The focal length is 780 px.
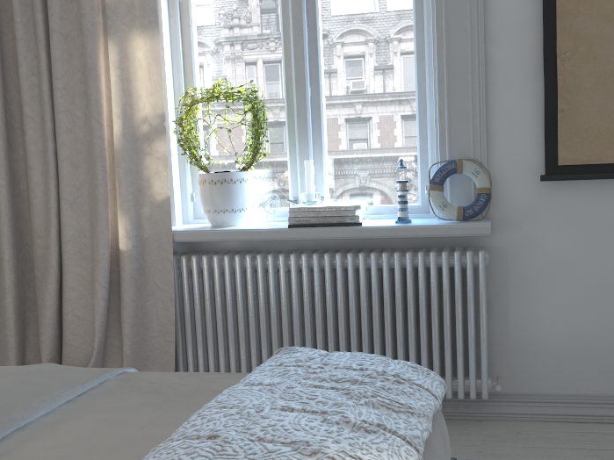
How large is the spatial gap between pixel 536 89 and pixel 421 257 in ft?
2.39

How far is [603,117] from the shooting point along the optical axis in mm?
2679

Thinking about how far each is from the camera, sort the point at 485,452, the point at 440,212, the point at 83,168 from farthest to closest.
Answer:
1. the point at 83,168
2. the point at 440,212
3. the point at 485,452

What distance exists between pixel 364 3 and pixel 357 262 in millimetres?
1000

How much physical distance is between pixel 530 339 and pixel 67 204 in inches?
70.7

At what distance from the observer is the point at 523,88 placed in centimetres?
277

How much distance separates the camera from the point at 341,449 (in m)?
1.11

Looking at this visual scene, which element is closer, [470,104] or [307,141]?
[470,104]

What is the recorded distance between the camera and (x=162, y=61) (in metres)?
3.10

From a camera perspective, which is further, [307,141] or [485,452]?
[307,141]

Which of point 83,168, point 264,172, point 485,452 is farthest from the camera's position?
point 264,172

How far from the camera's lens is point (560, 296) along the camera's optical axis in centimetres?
281

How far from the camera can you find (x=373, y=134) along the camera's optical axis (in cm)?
304

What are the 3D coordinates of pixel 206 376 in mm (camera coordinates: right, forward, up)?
(-223, 1753, -327)

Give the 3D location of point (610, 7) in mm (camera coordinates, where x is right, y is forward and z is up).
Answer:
(1040, 2628, 765)

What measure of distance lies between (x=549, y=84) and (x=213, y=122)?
133 centimetres

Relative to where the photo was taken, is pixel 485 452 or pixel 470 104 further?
pixel 470 104

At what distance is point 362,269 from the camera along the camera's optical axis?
9.31 feet

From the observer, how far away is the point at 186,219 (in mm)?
3223

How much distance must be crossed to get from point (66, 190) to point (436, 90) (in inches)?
55.8

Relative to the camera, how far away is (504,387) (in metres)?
2.90

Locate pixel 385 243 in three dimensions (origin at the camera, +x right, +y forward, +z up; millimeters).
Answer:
(298, 2954, -52)

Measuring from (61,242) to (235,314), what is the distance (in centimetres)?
70
